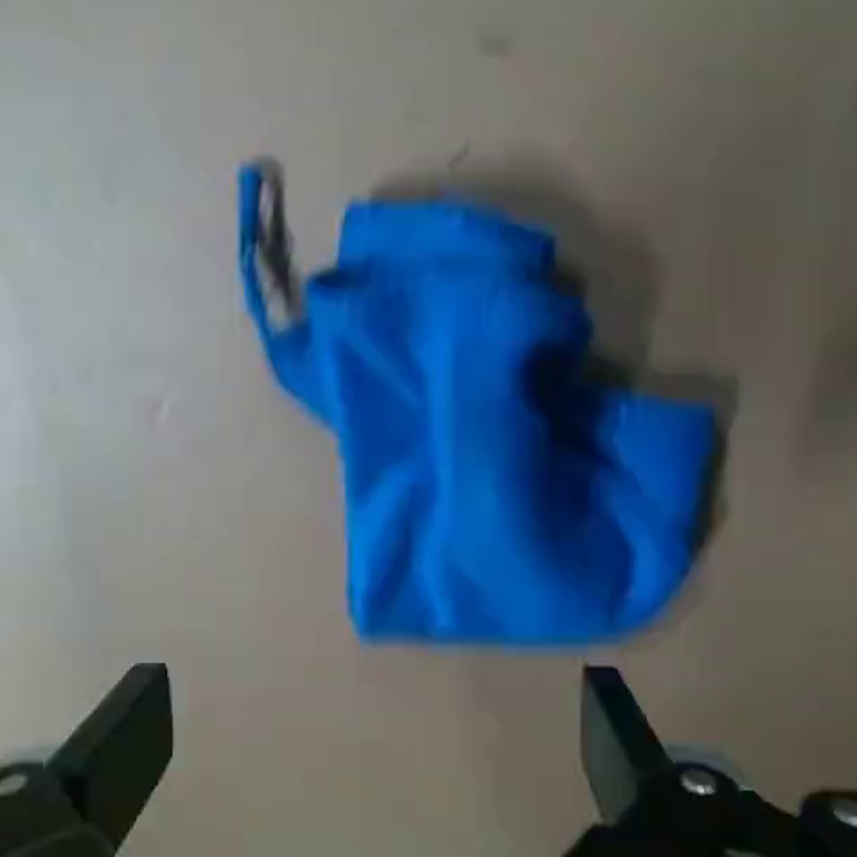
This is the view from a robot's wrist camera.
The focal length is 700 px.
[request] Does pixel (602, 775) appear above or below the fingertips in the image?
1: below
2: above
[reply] 1: below
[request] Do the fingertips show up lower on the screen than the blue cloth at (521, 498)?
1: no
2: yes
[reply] 2: yes
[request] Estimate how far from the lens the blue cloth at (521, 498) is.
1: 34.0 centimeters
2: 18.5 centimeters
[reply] 2: 18.5 centimeters
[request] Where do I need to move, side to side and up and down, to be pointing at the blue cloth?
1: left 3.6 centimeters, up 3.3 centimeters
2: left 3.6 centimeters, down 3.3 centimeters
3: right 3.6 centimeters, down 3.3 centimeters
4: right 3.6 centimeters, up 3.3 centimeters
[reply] 4: right 3.6 centimeters, up 3.3 centimeters
